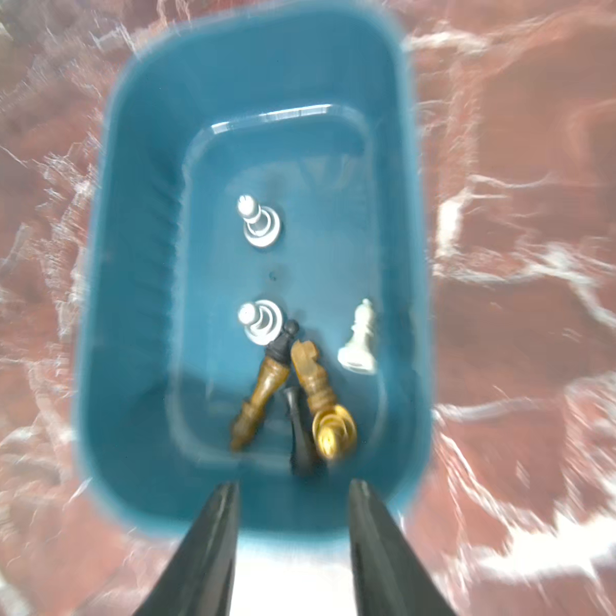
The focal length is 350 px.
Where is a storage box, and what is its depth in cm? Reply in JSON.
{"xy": [137, 267], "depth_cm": 21.0}
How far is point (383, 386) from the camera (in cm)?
19.3
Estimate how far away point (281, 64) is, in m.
0.21
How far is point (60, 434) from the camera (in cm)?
24.2
